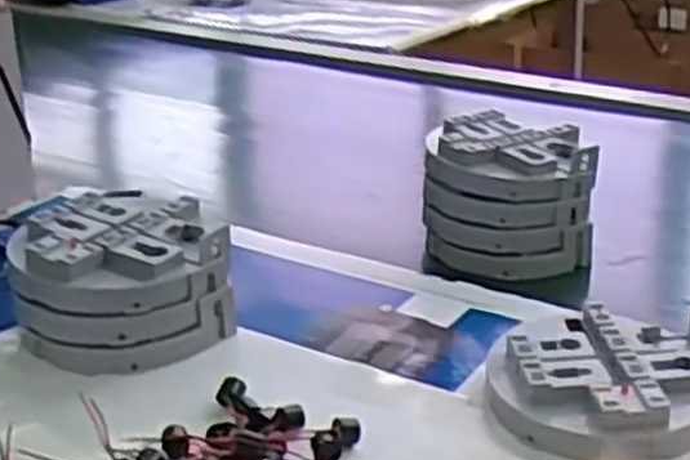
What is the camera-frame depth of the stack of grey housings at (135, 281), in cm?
52.4
